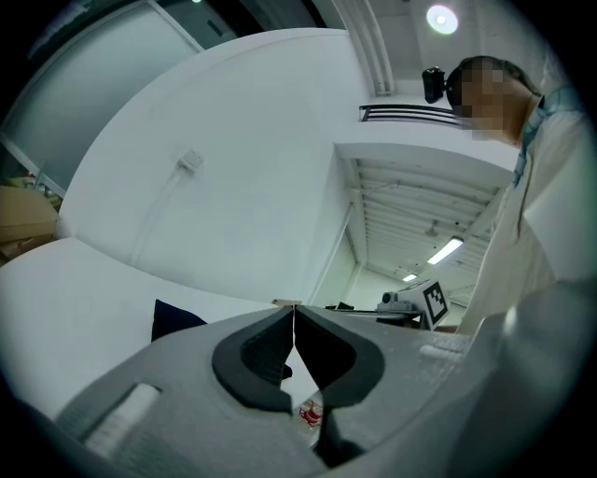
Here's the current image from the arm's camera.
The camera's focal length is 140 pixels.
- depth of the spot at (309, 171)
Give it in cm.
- 115.6 cm, roughly.
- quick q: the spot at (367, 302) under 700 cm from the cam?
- Yes
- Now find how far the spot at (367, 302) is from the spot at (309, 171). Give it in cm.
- Around 487.1 cm, point to point.
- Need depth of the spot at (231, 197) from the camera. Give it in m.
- 0.684 m, roughly.
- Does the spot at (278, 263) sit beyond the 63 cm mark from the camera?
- Yes
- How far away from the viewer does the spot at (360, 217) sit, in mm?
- Roughly 2655 mm from the viewpoint.
